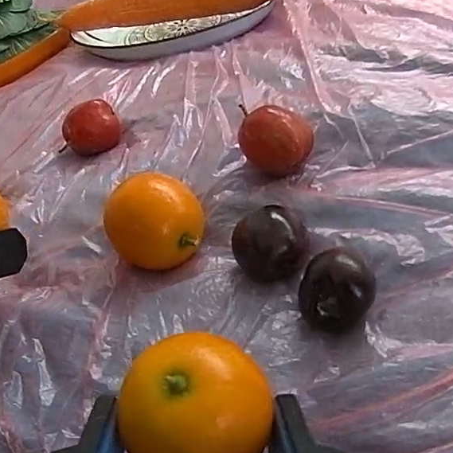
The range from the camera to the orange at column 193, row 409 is 3.9 in.
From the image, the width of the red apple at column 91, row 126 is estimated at 1.3 in.
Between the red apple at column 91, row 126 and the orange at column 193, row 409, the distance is 8.2 in.
